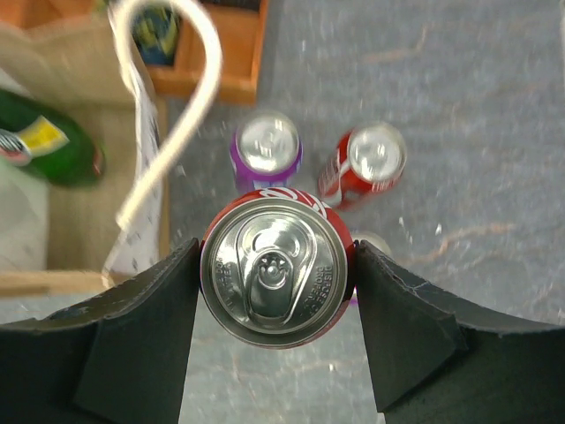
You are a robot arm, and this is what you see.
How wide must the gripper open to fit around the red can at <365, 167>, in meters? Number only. 0.058
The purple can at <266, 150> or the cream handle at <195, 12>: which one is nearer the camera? cream handle
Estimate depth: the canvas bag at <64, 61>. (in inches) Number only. 11.3
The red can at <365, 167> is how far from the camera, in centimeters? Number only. 29.8
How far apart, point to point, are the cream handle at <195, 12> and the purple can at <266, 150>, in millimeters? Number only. 121
